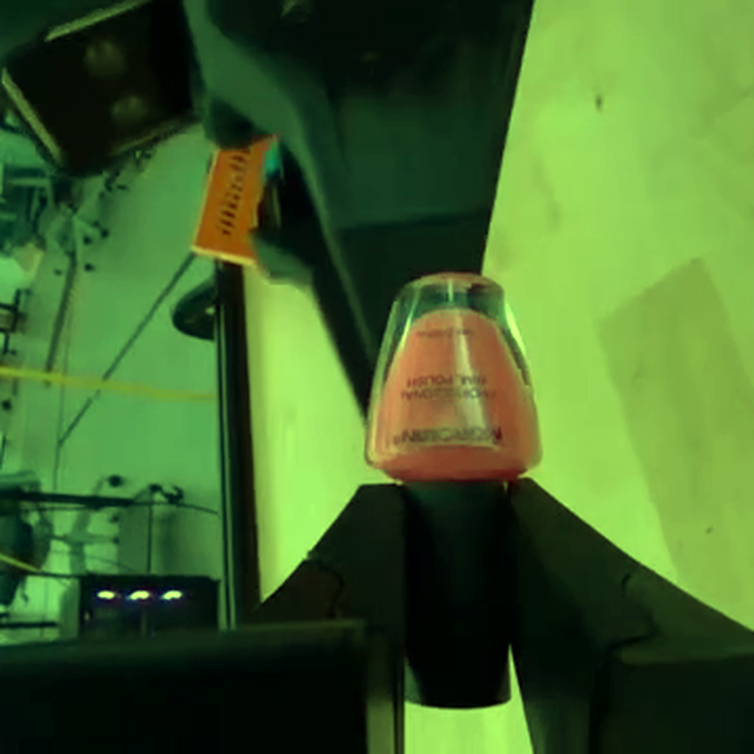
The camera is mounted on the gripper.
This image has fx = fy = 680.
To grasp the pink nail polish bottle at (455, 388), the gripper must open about 2.2 cm.
